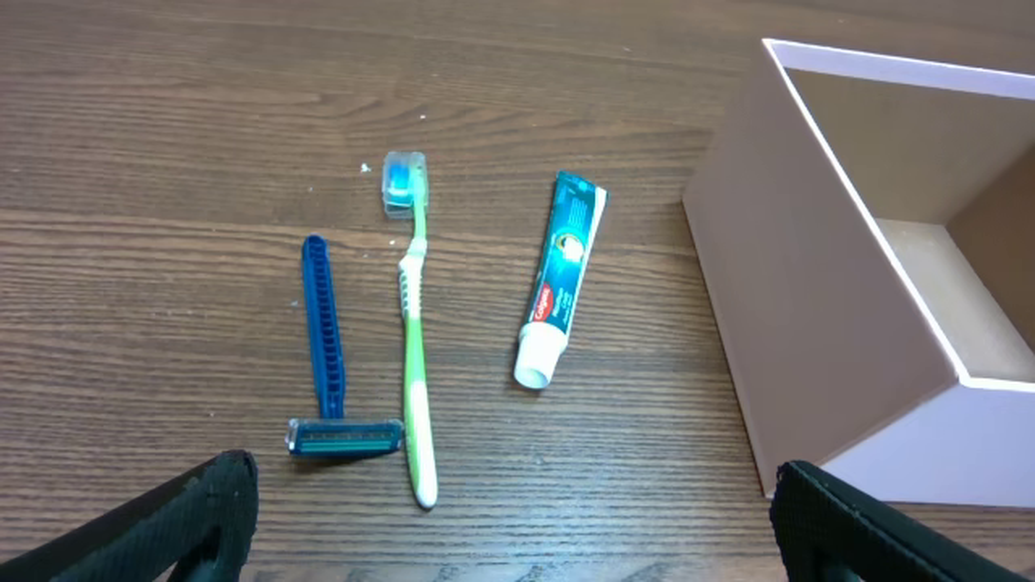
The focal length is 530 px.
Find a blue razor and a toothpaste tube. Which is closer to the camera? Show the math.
Blue razor: at (325, 356), depth ≈ 21.8 cm
Toothpaste tube: at (560, 278), depth ≈ 24.8 cm
Depths: 21.8 < 24.8
Answer: blue razor
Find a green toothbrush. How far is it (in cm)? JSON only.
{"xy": [411, 350], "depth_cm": 23.0}
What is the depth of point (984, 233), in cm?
31.9
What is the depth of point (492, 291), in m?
0.262
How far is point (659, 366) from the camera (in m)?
0.250
